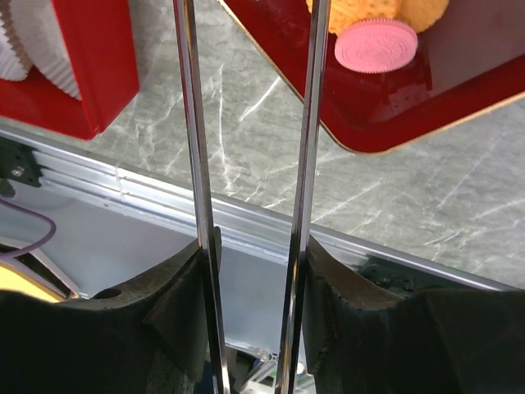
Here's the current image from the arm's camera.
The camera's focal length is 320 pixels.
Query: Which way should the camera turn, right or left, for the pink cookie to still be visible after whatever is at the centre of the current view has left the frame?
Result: right
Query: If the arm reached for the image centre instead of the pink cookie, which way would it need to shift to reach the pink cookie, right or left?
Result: right
